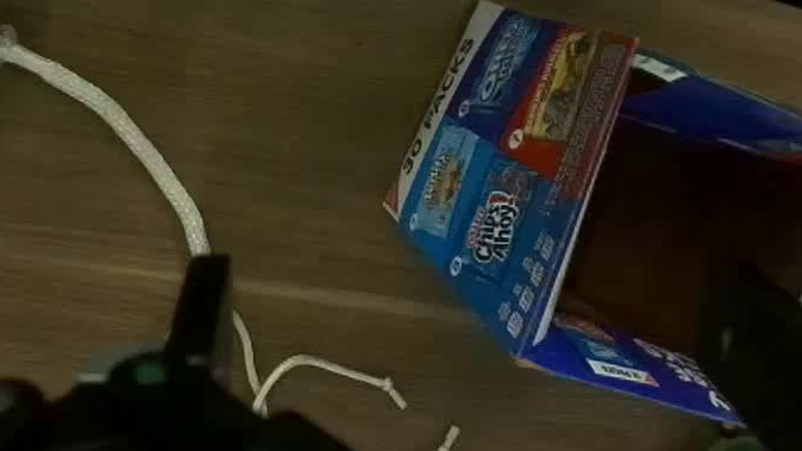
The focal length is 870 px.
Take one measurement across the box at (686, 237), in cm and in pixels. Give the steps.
Physical size ≈ 16.2 cm
Edges: (623, 390), (747, 91)
Size in pixels = √((747 - 623)² + (390 - 91)²) = 324 px
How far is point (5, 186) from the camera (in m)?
0.57
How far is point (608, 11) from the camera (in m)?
0.64
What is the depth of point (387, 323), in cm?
65.8
